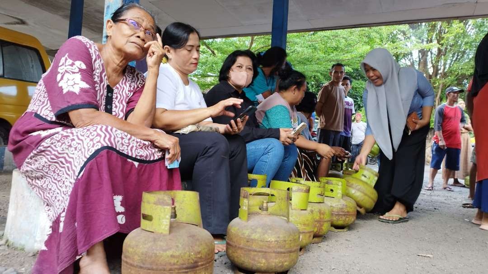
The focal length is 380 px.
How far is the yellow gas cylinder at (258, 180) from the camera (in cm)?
273.0
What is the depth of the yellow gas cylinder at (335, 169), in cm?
453.9
